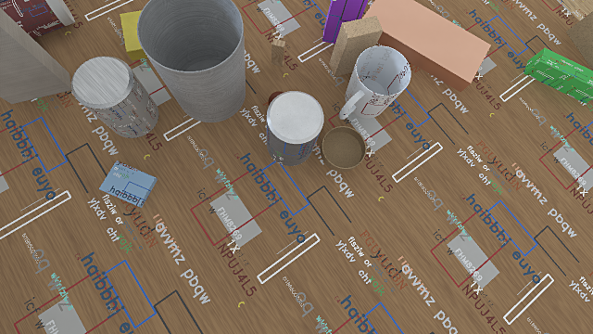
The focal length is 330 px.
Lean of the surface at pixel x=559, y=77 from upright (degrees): 0
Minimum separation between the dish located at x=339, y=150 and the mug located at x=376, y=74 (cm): 1
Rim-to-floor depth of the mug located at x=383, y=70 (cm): 8
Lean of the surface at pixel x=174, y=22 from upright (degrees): 2
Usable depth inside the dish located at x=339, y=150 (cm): 2
